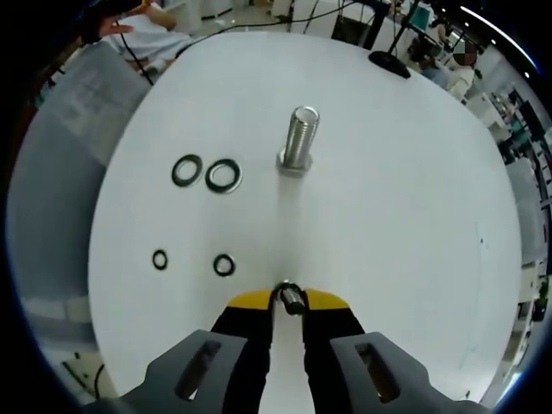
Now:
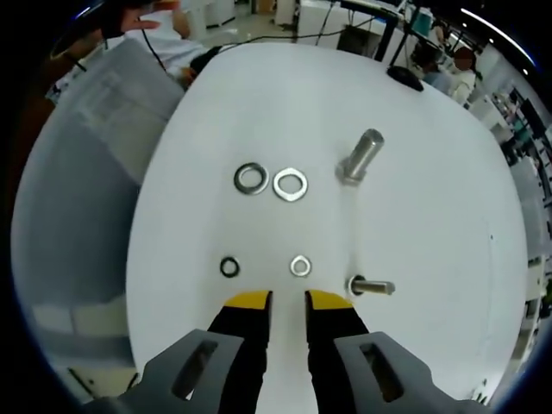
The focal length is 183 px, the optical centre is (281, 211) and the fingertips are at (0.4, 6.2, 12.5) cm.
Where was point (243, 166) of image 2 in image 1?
[182, 159]
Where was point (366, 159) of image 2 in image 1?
[302, 144]
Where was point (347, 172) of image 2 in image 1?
[287, 161]
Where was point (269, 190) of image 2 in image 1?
[202, 181]
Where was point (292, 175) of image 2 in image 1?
[228, 165]
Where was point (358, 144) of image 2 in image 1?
[291, 126]
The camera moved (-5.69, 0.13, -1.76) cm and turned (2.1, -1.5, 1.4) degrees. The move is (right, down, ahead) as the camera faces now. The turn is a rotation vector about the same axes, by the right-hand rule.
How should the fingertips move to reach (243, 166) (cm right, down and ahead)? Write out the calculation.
Same point in image 1: (182, 159)
Lens distortion: too large to triangulate
Depth by eye ~ 18.3 cm
Right of the camera ~ -4.0 cm
Down from the camera ~ -4.6 cm
Offset = (right, down, depth) - fingertips = (-4.0, -4.6, 18.3) - (0.4, 6.2, 12.5) = (-4.4, -10.8, 5.8) cm
Between the fingers? no
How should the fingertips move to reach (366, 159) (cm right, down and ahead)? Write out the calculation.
Same point in image 1: (302, 144)
Lens distortion: too large to triangulate
Depth by eye ~ 14.4 cm
Right of the camera ~ 7.4 cm
Down from the camera ~ -4.5 cm
Offset = (right, down, depth) - fingertips = (7.4, -4.5, 14.4) - (0.4, 6.2, 12.5) = (7.0, -10.7, 1.9) cm
Between the fingers? no
